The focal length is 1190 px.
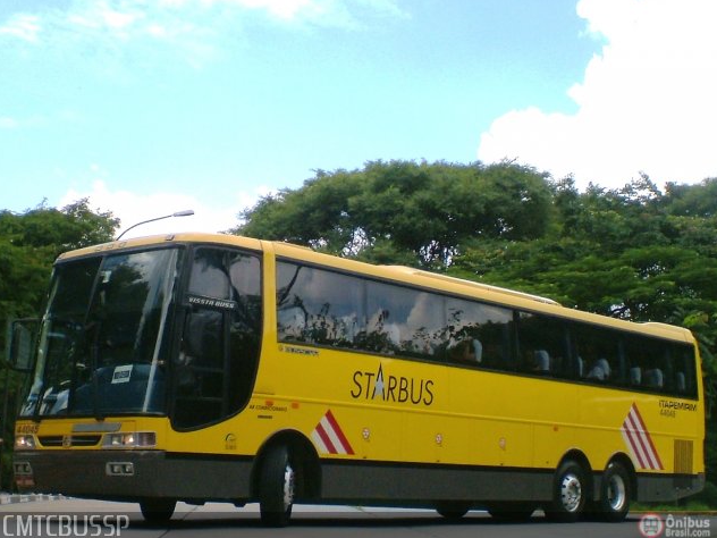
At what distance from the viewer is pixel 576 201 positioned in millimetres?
45006

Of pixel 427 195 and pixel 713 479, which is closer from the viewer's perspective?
pixel 713 479

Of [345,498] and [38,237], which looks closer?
[345,498]

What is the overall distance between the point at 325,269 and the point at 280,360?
1520mm

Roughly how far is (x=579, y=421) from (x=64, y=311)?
882 centimetres

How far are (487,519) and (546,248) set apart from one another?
68.2 feet

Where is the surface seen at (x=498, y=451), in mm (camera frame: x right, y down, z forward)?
(2012, 2614, 17051)

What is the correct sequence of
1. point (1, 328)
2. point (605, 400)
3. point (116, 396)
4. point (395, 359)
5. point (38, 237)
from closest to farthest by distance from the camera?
point (116, 396) < point (395, 359) < point (605, 400) < point (1, 328) < point (38, 237)

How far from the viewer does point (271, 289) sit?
13562 millimetres

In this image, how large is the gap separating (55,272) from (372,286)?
3.94 m

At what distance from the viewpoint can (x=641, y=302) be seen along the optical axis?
3238cm

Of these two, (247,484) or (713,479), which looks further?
(713,479)

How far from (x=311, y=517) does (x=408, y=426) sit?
288cm

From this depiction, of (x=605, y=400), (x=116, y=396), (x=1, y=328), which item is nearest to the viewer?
(x=116, y=396)

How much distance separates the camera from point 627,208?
4160 centimetres

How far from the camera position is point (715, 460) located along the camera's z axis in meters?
31.7

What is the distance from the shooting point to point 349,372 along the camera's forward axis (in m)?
14.5

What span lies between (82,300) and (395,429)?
4375 mm

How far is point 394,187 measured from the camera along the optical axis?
4915 cm

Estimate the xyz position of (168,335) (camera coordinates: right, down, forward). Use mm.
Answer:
(-1986, 693, 12405)

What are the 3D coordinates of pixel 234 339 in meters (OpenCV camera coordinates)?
(-1.36, 0.78, 13.00)

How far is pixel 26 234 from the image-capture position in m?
46.2

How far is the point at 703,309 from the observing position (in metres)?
31.3
